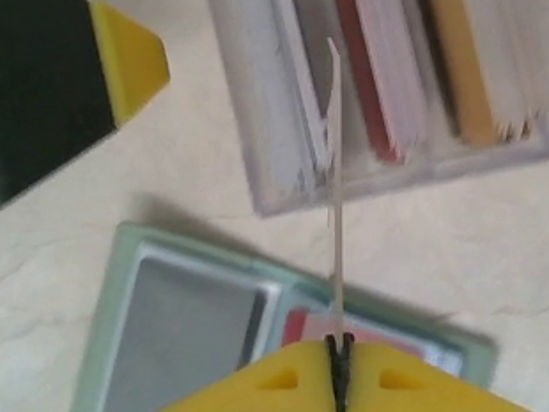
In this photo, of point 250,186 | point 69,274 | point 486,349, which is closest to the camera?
point 486,349

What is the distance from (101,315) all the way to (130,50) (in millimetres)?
143

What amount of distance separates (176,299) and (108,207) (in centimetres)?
5.3

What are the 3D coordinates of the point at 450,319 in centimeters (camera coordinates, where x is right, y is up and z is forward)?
(6.7, -4.2, 26.5)

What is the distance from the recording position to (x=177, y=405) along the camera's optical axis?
0.077 m

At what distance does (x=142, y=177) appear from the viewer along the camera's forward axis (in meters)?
0.307

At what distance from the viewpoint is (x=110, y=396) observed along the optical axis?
0.310 metres

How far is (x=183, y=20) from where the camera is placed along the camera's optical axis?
0.290 meters

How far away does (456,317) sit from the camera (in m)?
0.264

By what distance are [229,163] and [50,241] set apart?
0.098 metres

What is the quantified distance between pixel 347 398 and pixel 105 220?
10.04 inches

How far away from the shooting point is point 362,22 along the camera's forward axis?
0.647 feet

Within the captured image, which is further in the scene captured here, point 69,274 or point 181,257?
point 69,274

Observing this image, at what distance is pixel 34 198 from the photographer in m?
0.330

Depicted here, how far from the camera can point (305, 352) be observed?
0.088 m

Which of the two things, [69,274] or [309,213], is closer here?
[309,213]

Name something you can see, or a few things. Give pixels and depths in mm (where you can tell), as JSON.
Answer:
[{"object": "holder", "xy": [176, 317], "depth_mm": 298}, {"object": "card", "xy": [335, 207]}]

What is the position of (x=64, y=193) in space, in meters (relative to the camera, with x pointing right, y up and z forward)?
(-0.094, 0.006, 0.324)
